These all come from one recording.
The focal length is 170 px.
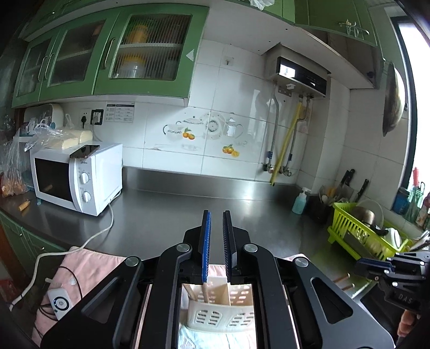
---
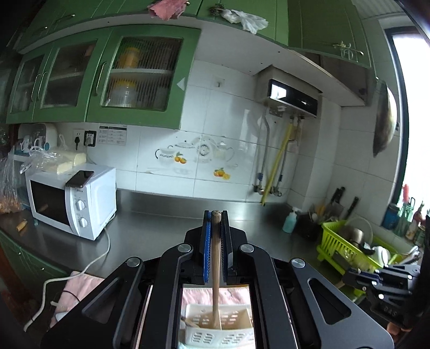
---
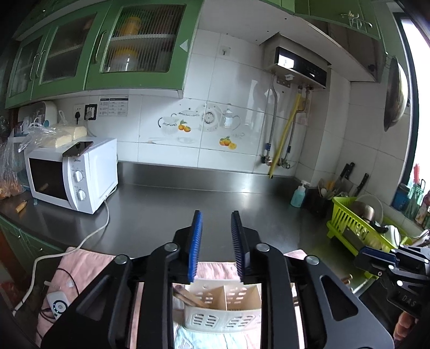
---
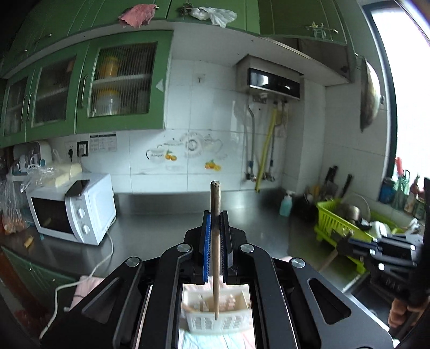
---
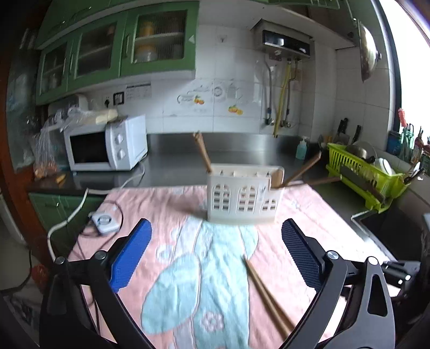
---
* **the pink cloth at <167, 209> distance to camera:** 47.1 cm.
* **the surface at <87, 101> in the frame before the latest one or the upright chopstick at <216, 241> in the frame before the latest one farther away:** The surface at <87, 101> in the frame before the latest one.
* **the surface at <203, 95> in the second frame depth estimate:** 82.0 cm.
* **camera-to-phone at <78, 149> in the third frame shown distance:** 42.5 cm.
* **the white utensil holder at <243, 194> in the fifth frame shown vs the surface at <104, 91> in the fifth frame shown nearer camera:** The white utensil holder at <243, 194> in the fifth frame shown.
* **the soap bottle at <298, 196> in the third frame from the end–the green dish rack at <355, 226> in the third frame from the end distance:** 42.0 cm.
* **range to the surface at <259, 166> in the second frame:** 98.5 cm.
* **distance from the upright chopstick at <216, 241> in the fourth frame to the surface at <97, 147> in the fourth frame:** 94.3 cm.
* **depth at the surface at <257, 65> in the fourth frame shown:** 68.8 cm.
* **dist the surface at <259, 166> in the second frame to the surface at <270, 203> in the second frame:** 27.8 cm.
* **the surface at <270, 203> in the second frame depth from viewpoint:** 105.5 cm.
